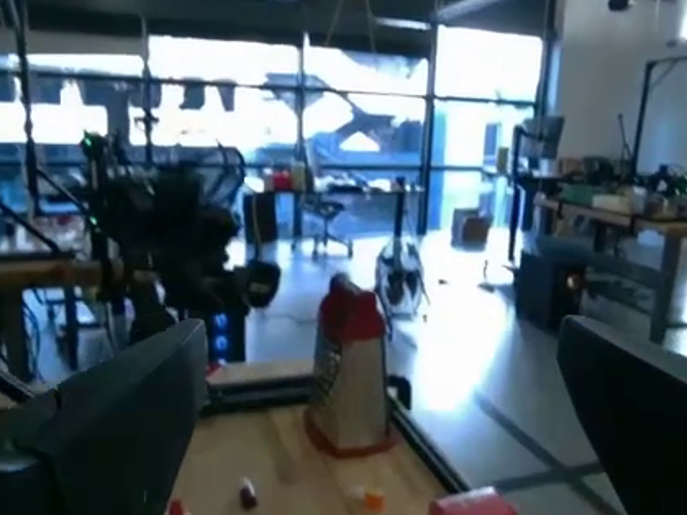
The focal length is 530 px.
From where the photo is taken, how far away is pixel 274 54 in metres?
4.676

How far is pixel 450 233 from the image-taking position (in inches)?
208.15

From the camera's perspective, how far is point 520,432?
239.7 cm

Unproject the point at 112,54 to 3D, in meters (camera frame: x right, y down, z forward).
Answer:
(-1.926, -1.689, 4.412)

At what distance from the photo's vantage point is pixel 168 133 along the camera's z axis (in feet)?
14.972

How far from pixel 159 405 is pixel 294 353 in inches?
117.30

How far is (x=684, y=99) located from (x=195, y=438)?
5008mm

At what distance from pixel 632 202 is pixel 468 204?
2.105 m

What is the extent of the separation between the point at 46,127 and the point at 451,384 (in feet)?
12.350

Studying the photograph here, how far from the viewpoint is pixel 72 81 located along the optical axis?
4.355 meters

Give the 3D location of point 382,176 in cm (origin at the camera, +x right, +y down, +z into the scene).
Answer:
(37.2, -76.8, 503.7)

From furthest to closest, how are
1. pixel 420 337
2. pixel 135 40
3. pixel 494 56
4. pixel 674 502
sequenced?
1. pixel 494 56
2. pixel 135 40
3. pixel 420 337
4. pixel 674 502

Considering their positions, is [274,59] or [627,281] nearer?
[627,281]

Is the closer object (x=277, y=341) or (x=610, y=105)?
(x=277, y=341)

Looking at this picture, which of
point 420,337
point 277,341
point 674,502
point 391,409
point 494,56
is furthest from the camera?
point 494,56

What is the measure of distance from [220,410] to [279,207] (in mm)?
4051

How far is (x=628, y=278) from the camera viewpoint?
327.8cm

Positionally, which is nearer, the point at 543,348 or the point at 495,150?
the point at 543,348

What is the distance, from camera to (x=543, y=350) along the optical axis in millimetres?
3319

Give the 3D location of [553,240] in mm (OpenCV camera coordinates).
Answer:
(1529, -127, 3869)

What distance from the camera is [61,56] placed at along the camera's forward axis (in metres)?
4.330

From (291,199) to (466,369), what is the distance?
2.459 meters

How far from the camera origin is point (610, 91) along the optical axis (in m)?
5.088
